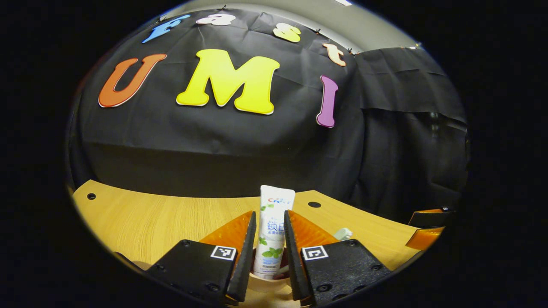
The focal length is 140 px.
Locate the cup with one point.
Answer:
[267,283]

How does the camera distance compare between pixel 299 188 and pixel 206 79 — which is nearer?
pixel 206 79

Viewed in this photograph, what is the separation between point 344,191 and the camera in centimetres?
85.9

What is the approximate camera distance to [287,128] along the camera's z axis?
57.4cm

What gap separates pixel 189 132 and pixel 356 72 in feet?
4.291

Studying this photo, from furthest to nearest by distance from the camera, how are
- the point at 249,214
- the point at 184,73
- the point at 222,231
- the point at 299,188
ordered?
the point at 299,188, the point at 184,73, the point at 249,214, the point at 222,231

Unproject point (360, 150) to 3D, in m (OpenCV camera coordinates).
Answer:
(0.625, -0.059, 0.834)

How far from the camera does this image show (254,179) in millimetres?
528

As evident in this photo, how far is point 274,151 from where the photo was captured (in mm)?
549

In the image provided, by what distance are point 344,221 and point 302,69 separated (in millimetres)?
801

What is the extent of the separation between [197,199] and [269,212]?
1.408ft

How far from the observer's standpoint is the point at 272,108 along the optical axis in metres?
0.528

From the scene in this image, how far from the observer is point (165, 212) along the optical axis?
0.982ft

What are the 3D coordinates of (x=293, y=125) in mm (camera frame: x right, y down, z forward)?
(93, -161, 588)

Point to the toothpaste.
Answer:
(274, 226)

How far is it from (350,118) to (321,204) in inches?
26.86

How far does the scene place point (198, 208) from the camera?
393 millimetres

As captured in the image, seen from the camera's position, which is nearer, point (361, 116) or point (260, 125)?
point (260, 125)

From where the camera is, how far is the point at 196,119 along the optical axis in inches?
15.02
